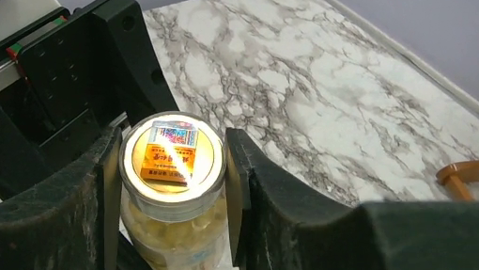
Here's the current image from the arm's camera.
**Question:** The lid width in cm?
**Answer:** 3.6

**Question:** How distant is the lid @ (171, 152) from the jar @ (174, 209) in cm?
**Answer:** 2.0

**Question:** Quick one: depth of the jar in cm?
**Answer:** 12.6

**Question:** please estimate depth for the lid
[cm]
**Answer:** 13.4

